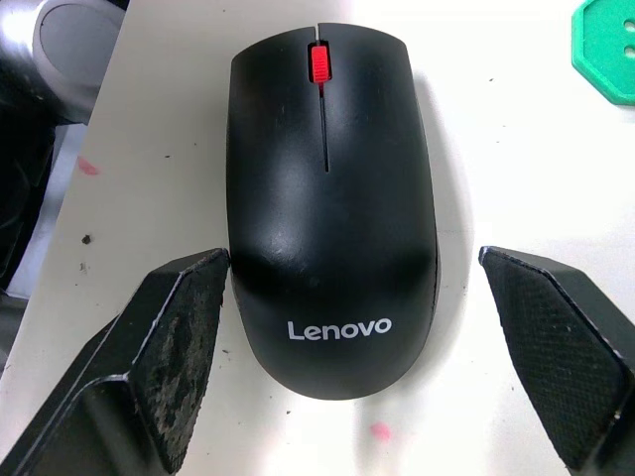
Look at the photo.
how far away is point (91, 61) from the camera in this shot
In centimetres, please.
roughly 26.1 centimetres
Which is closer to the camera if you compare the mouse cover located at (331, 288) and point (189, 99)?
the mouse cover located at (331, 288)
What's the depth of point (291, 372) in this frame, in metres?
roughly 0.104 metres
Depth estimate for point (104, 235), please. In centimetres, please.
roughly 13.1 centimetres
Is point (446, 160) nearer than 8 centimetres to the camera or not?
no
